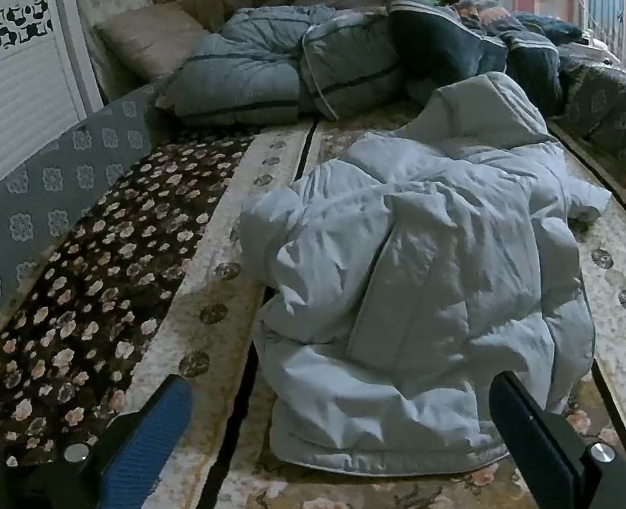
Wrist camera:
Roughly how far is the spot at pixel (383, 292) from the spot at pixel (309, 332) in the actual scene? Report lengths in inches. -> 2.7 inches.
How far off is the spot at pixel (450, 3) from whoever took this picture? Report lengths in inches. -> 61.9 inches.
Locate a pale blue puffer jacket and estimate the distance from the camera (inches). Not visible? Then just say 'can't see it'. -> (421, 277), 11.1 inches
